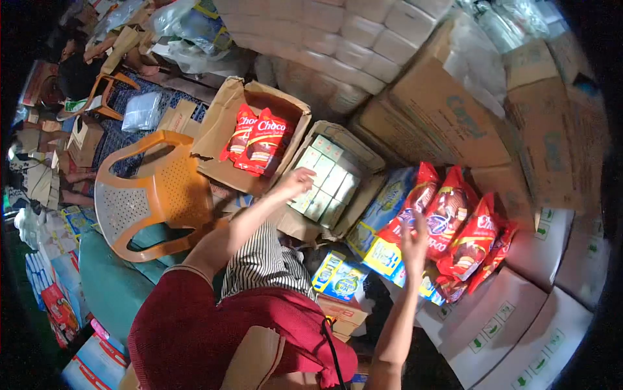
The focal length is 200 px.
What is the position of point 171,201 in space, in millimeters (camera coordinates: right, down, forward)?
(-702, 27, 822)

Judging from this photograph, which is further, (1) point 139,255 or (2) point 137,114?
(2) point 137,114

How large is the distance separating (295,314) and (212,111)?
711 mm

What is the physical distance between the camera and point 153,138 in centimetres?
65.4

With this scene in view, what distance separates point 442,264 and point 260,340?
542 millimetres

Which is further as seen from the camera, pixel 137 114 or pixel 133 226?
pixel 137 114

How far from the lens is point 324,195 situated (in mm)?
910

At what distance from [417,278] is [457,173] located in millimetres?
352

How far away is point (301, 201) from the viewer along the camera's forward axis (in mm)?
898

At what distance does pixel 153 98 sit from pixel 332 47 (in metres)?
1.405

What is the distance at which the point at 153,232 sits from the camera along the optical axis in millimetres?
749

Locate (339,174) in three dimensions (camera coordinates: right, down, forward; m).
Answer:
(0.126, -0.100, 0.913)

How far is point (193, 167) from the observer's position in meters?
0.819

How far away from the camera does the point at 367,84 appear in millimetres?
540

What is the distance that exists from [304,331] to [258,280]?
233 mm

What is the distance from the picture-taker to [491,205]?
15.98 inches

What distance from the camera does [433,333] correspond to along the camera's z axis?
2.064 feet

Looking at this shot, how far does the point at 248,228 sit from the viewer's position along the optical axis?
402mm

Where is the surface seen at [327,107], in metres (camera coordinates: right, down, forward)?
(0.074, -0.411, 0.871)

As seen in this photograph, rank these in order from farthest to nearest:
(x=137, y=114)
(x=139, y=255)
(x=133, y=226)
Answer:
(x=137, y=114) → (x=133, y=226) → (x=139, y=255)

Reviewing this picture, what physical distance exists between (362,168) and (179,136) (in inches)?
33.51

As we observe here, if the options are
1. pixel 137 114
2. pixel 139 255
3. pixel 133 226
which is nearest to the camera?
pixel 139 255
